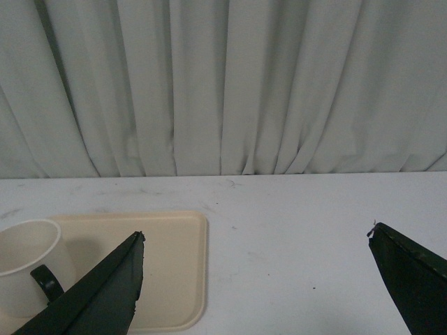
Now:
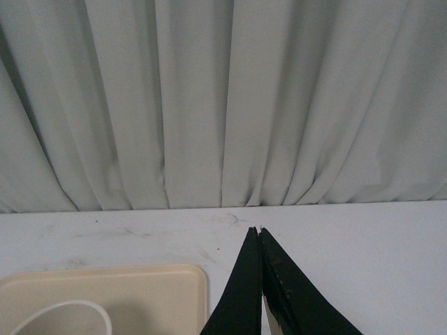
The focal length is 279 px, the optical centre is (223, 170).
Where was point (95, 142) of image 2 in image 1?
[118, 113]
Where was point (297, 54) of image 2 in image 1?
[280, 41]
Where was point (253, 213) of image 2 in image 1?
[247, 179]
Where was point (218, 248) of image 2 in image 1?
[217, 203]
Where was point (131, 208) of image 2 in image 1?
[144, 175]
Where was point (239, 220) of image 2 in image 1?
[235, 184]
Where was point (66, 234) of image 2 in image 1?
[91, 192]
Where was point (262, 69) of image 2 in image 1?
[251, 52]
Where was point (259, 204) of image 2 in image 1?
[253, 172]
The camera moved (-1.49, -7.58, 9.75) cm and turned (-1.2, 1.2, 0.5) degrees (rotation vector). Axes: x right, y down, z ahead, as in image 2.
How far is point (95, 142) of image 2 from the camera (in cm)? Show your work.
Match in image 1: (118, 113)
Lens distortion: small
With the camera's turn undone = (118, 113) rotated by (1.2, -1.2, -0.5) degrees = (110, 107)
Disparity in y = 107 - 142 = -35 px
Pixels from centre = 107 - 170 = -63 px
Depth = (focal length · move down - pixels from centre · move ahead) / disparity = (279 · (-7.58) - (-63) · 9.75) / (-35) = (-2114.82 - (-614.25)) / (-35) = -1500.57 / (-35) = 42.9 cm
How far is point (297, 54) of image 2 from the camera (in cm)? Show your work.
Match in image 1: (280, 41)
Lens distortion: small
With the camera's turn undone = (280, 41) rotated by (1.2, -1.2, -0.5) degrees = (273, 34)
Disparity in x = 273 - 297 = -24 px
Pixels from centre = 273 - 223 = 50 px
Depth = (focal length · move right - pixels from centre · move ahead) / disparity = (279 · (-1.49) - 50 · 9.75) / (-24) = (-415.71 - 487.5) / (-24) = -903.21 / (-24) = 37.6 cm
